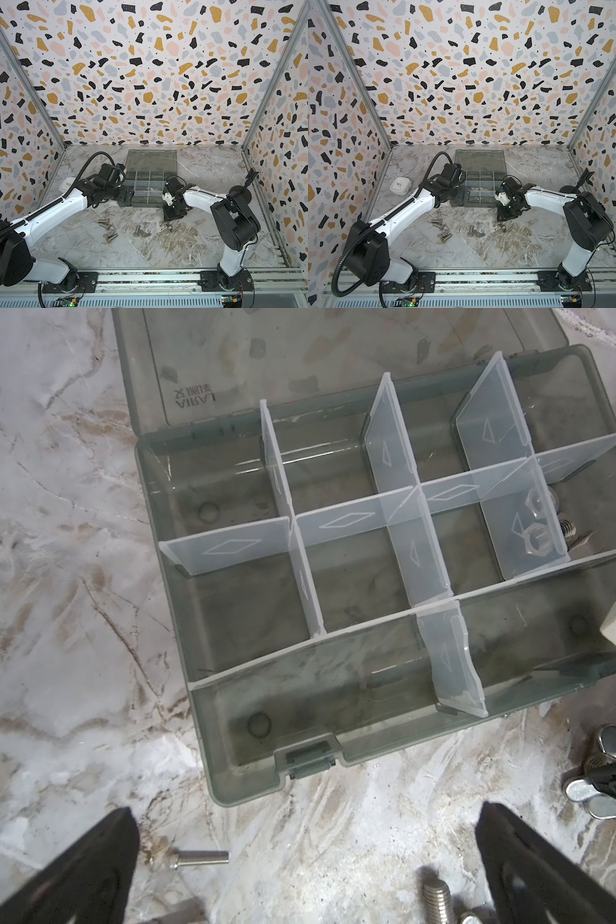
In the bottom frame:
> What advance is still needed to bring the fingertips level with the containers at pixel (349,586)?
The containers at pixel (349,586): 6.8 inches.
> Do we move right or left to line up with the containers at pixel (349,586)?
That's right.
